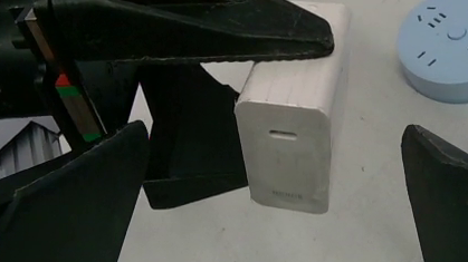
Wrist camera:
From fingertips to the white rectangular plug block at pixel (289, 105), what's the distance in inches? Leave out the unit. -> 1.1
